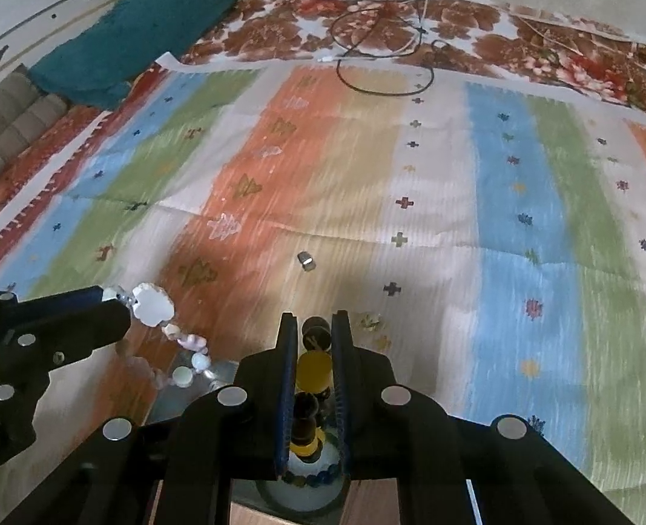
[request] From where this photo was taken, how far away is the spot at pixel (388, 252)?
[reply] 36.5 centimeters
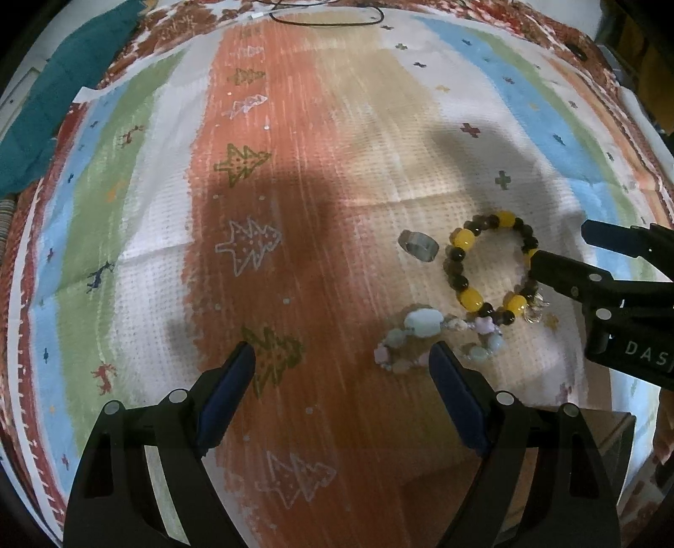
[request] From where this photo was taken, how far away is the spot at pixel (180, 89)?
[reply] 19.2 centimeters
